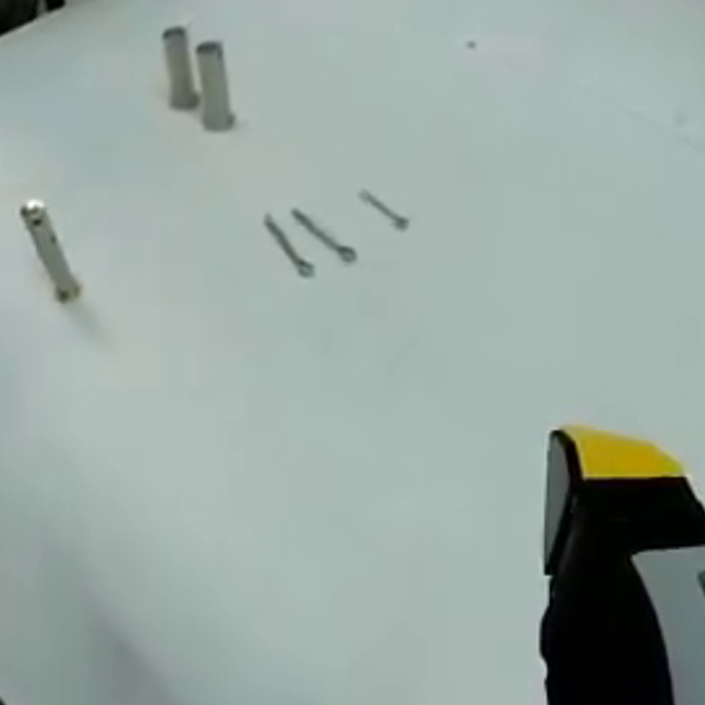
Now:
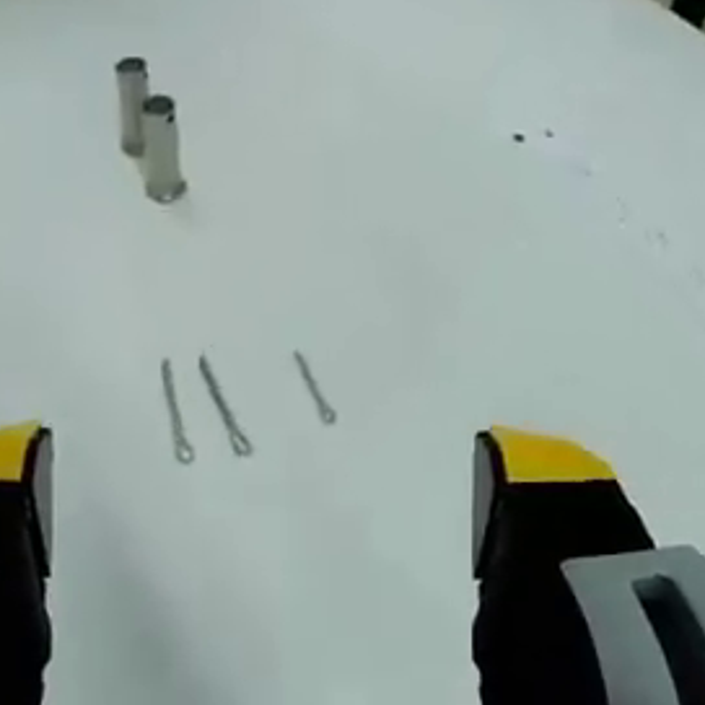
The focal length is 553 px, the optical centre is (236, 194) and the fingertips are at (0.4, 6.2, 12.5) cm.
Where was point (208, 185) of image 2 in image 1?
[253, 115]
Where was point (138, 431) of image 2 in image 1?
[262, 265]
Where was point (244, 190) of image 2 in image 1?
[280, 111]
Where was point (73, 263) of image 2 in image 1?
[164, 178]
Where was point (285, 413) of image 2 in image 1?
[369, 229]
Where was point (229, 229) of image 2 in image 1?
[278, 134]
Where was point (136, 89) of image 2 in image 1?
[180, 50]
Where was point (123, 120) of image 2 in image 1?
[171, 80]
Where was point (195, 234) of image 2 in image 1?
[254, 142]
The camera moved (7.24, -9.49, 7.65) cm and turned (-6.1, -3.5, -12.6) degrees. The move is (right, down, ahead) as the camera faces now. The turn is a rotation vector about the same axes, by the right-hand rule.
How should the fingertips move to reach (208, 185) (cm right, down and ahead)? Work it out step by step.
Same point in image 1: (253, 115)
Lens distortion: small
Corrected for the turn = (253, 115) rotated by (6.1, 3.5, 12.6) degrees = (311, 63)
Shift in y = 63 - 185 = -122 px
Pixels from centre = 63 - 194 = -131 px
Depth = (focal length * move down - pixels from centre * move ahead) / shift = (553 * (-9.49) - (-131) * 7.65) / (-122) = (-5247.97 - (-1002.15)) / (-122) = -4245.82 / (-122) = 34.8 cm
Right of the camera = (x - centre x) * depth / focal length = (208 - 236) * 34.8 / 553 = -1.8 cm
Down from the camera = (y - centre y) * depth / focal length = (185 - 194) * 34.8 / 553 = -0.6 cm
Offset = (right, down, depth) - fingertips = (-1.8, -0.6, 34.8) - (0.4, 6.2, 12.5) = (-2.2, -6.8, 22.3) cm
Between the fingers? no
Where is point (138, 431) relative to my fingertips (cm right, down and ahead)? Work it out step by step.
Same point in image 1: (262, 265)
Lens distortion: too large to triangulate
Depth by eye ≈ 23.0 cm
Right of the camera ≈ -4.4 cm
Down from the camera ≈ 10.7 cm
Offset = (right, down, depth) - fingertips = (-4.4, 10.7, 23.0) - (0.4, 6.2, 12.5) = (-4.8, 4.5, 10.5) cm
Between the fingers? no
